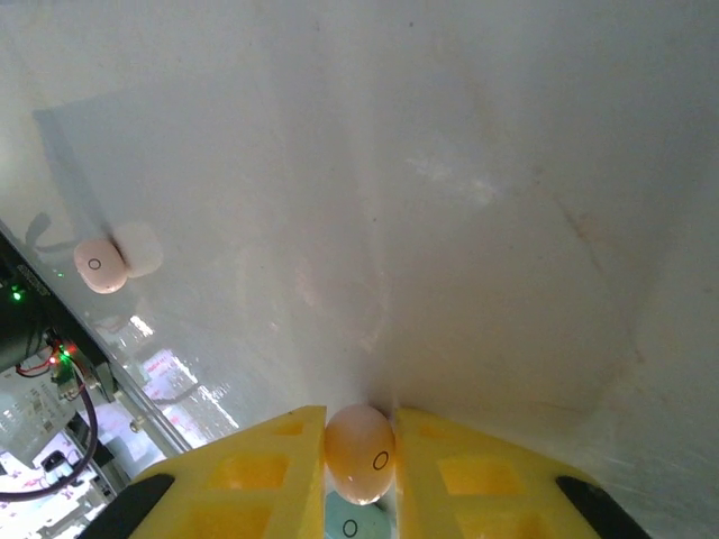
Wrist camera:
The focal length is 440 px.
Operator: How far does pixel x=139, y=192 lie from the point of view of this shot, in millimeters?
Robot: roughly 127 mm
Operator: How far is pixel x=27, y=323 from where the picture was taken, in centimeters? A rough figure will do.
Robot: roughly 35 cm
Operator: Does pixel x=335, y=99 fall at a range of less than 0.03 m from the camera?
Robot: nope
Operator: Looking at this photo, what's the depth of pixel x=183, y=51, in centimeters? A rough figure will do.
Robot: roughly 8 cm
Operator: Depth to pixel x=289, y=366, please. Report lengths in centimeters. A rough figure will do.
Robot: roughly 12 cm
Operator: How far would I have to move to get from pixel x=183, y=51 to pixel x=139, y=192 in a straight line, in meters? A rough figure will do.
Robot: roughly 0.06 m
